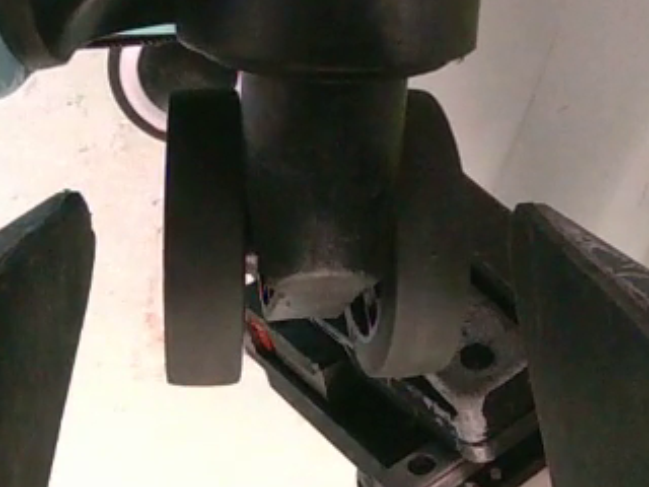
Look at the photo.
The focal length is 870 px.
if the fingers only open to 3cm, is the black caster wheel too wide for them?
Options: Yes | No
No
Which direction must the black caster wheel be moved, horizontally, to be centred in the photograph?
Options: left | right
right
